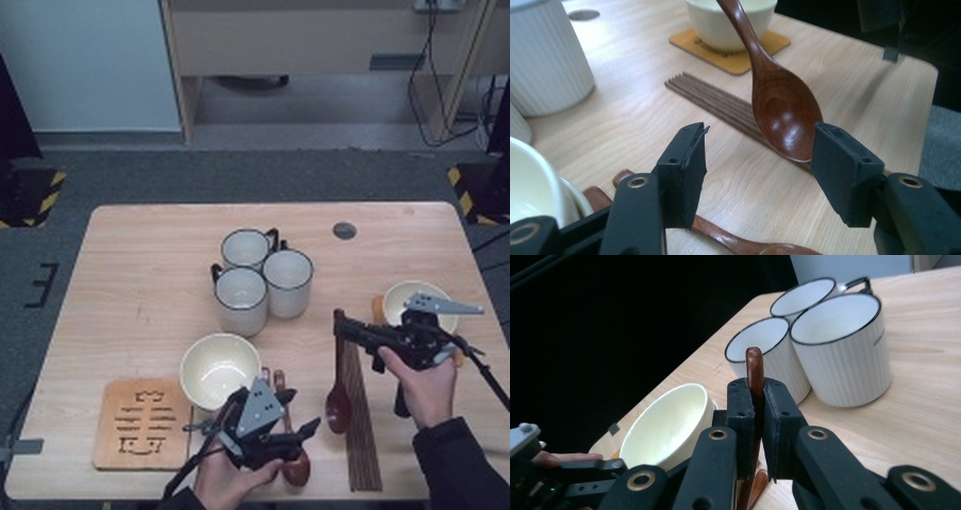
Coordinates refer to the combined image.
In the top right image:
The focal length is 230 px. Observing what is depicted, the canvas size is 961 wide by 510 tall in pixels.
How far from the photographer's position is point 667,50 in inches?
12.69

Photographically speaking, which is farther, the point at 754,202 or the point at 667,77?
the point at 667,77

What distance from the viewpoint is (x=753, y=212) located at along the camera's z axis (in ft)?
0.557

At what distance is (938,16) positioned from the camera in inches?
9.94

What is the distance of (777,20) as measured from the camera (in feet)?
1.379

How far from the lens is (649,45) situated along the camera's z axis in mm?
330

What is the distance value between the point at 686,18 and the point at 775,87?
1.039ft

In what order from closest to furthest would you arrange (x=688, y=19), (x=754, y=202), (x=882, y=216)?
1. (x=882, y=216)
2. (x=754, y=202)
3. (x=688, y=19)

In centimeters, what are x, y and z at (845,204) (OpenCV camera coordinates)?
(3.7, 2.6, 7.7)

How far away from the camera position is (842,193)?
79mm

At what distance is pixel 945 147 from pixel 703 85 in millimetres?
1130

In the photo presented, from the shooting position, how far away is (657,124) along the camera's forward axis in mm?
224

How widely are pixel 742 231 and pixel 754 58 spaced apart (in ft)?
0.385

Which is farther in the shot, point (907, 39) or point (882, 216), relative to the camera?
point (907, 39)

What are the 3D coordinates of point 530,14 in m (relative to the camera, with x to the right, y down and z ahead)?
(-0.152, -0.084, 0.170)

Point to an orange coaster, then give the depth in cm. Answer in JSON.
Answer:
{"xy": [733, 55], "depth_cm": 31.9}

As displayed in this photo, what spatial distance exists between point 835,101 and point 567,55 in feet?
0.908

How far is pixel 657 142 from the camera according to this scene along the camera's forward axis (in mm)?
210
